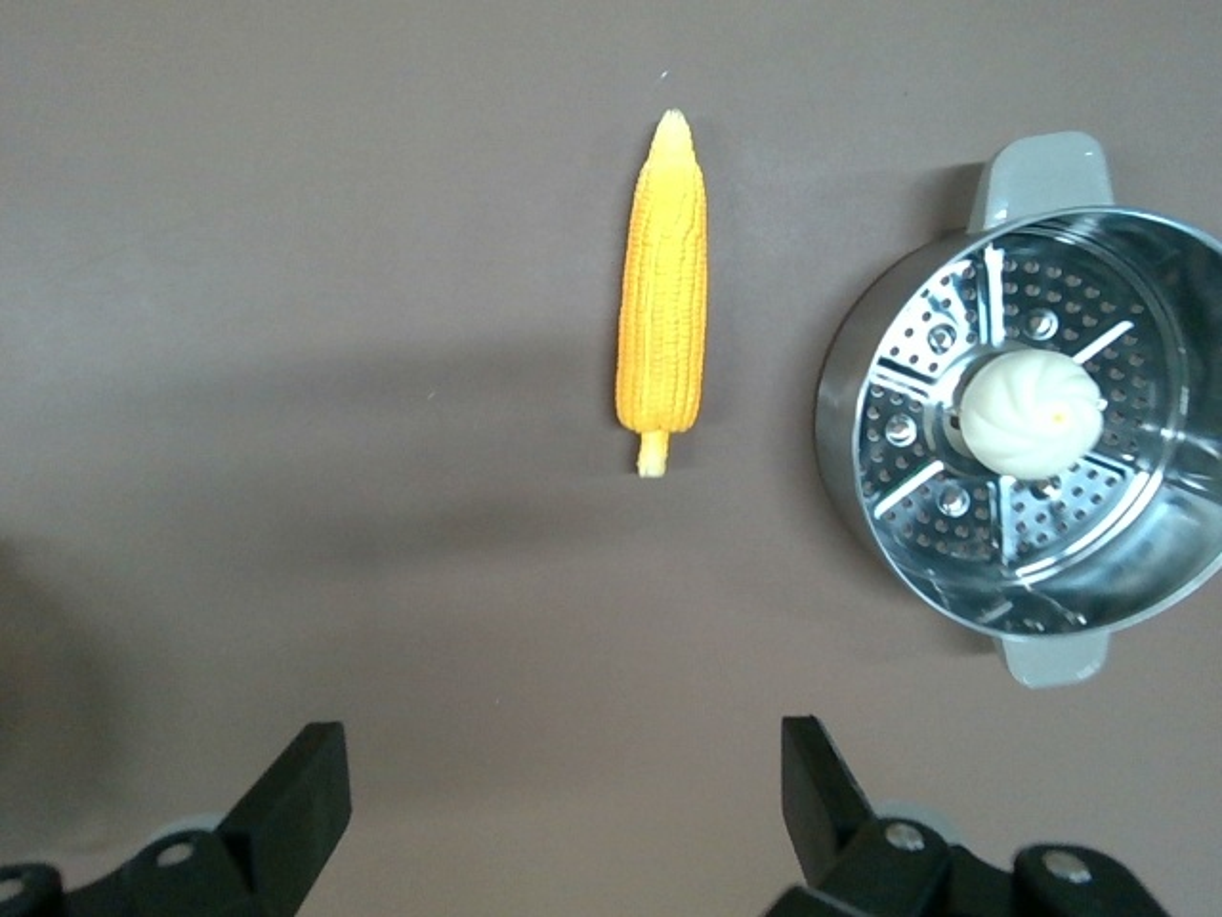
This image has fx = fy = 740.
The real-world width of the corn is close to 4.6 cm.
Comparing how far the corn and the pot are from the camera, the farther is the pot.
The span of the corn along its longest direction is 20.7 cm.
